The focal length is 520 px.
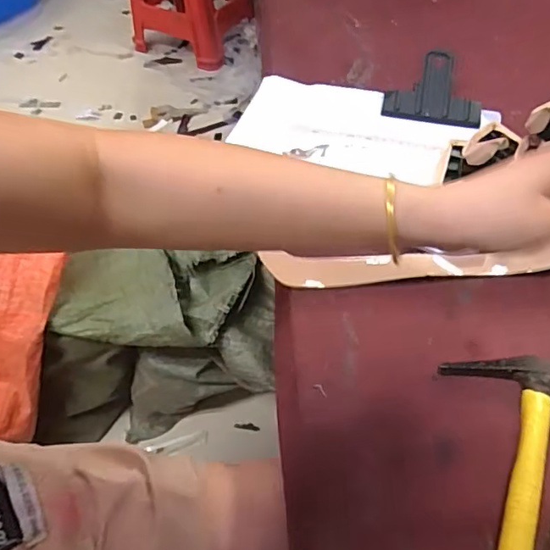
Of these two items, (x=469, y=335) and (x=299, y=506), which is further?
(x=469, y=335)

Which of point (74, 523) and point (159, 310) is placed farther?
point (159, 310)

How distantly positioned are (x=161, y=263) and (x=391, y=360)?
558 millimetres

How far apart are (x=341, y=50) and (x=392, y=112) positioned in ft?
0.568

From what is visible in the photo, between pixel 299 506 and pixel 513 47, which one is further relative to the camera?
pixel 513 47

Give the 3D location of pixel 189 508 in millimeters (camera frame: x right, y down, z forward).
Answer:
(-61, 178, 441)

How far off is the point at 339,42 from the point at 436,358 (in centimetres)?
50.2

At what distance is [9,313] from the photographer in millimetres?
835

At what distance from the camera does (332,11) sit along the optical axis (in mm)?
792

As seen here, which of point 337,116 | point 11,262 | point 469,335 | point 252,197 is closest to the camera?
point 252,197

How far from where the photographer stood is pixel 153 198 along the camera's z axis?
311 mm

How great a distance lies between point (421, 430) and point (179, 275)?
60.7 cm

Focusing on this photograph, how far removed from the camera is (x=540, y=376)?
1.211ft

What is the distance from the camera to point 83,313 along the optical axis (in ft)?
2.844

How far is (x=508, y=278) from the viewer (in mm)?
451

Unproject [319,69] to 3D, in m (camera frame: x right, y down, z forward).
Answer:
(0.063, -0.284, 0.697)

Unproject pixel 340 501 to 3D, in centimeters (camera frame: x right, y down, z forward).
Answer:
(4.7, 15.0, 36.3)

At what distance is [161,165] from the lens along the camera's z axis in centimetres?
31.2

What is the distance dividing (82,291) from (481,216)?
73.0cm

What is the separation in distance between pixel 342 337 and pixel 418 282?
8.8 cm

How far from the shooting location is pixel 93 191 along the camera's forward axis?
303 millimetres

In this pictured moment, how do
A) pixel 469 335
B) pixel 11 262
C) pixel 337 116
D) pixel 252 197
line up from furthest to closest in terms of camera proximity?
pixel 11 262, pixel 337 116, pixel 469 335, pixel 252 197

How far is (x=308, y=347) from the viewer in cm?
43.3
